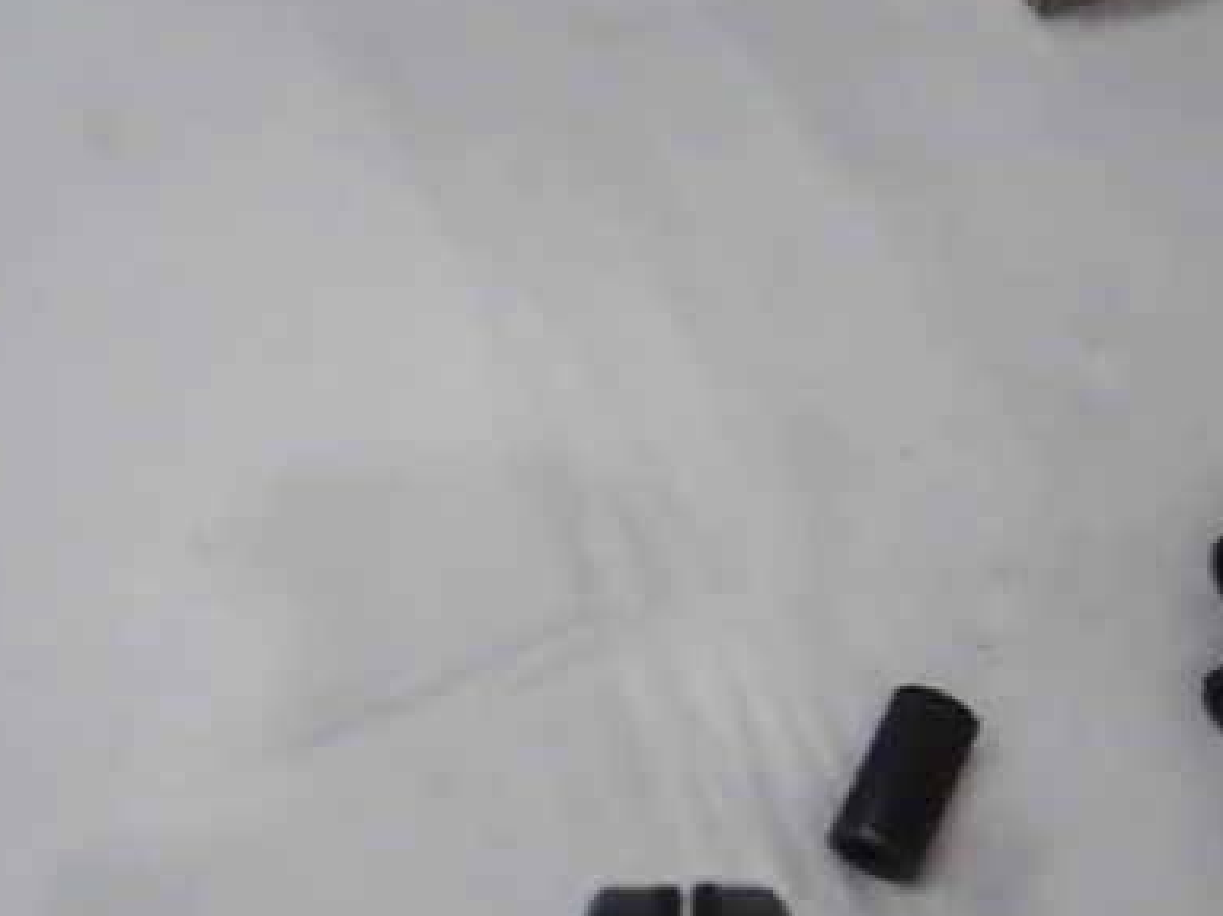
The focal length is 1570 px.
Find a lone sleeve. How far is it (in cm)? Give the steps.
Pixel: (902, 783)
Opposite edges: (866, 873), (946, 693)
Apparent size = √((946 − 866)² + (873 − 693)²) = 197 px
True size ≈ 3.6 cm
Distance from the camera = focal length × true size ÷ apparent size = 1570 × 3.6 ÷ 197 = 28.7 cm
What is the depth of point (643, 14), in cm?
38.1
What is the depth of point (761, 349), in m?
0.341
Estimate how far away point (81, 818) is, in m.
0.286
